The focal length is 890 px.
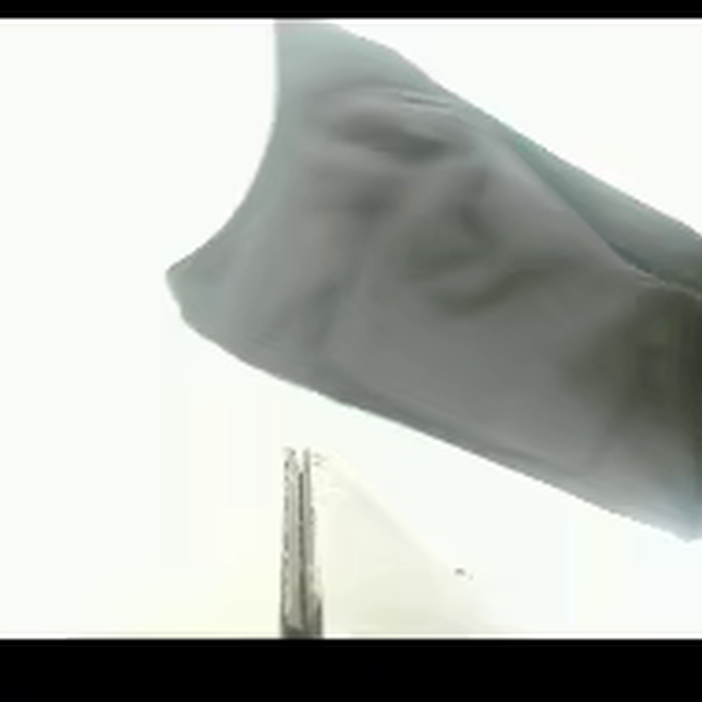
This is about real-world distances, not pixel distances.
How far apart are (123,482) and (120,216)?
0.396ft

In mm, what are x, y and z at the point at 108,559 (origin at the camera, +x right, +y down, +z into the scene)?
(-110, 95, 399)

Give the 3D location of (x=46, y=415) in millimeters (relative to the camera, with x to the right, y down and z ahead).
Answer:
(-135, 29, 387)

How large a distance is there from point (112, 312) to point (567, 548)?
284 millimetres

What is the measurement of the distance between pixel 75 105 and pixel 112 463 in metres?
0.16

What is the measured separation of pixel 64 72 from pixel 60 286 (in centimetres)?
9.4

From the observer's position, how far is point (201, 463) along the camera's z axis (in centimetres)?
41.5

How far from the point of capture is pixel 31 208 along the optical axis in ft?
1.24

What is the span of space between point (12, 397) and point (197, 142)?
0.14m

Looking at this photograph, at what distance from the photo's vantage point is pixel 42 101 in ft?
1.24

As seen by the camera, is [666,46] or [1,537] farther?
[666,46]

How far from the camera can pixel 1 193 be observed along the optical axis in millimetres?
372

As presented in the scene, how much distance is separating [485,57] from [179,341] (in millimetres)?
221

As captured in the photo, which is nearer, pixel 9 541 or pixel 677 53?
pixel 9 541

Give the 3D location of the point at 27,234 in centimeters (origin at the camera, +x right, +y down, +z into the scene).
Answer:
(-14.0, -5.1, 37.8)

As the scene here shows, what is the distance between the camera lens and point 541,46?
0.48 meters

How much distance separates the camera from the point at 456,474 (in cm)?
47.2

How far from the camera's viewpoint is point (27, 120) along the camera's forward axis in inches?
14.80

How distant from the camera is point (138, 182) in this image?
0.40m

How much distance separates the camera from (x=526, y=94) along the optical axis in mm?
481
